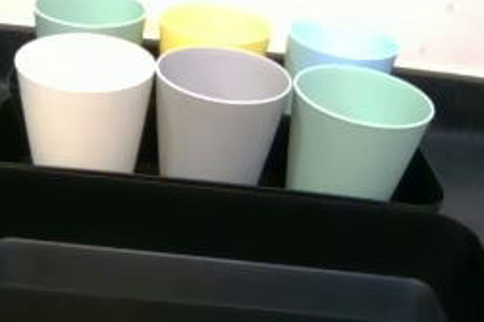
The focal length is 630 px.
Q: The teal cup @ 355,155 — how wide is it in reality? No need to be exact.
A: 0.07 meters
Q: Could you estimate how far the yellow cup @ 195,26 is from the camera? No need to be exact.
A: 0.42 meters
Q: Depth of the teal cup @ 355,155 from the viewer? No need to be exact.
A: 0.32 meters
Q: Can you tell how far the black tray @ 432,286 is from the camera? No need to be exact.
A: 0.33 meters
